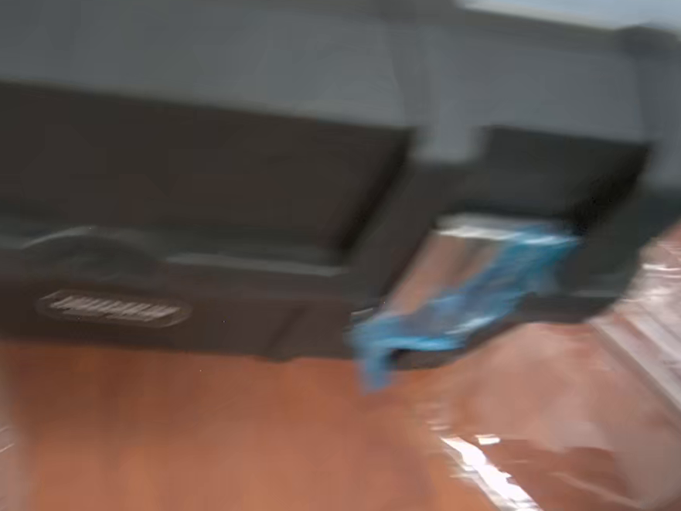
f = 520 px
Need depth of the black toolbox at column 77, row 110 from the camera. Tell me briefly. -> Along the camera's viewing axis, the black toolbox at column 77, row 110 is 11.7 cm out.
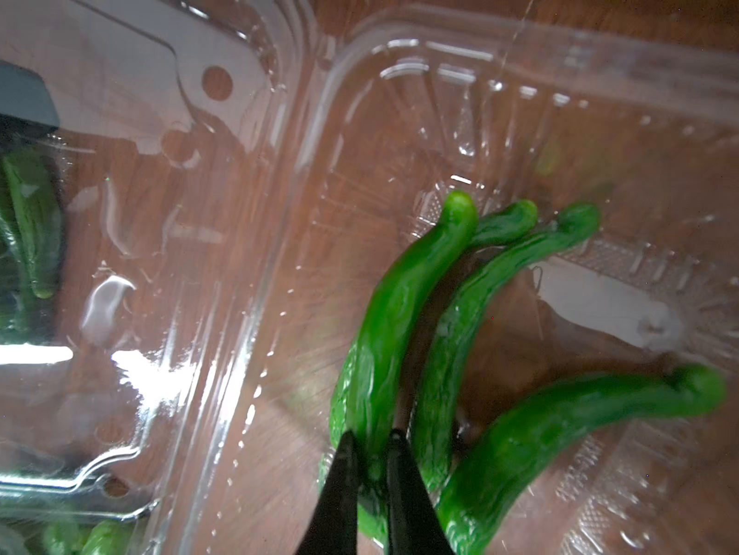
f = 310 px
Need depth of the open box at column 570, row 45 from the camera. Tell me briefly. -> Along the camera's viewing axis, the open box at column 570, row 45 is 9.3 cm out.
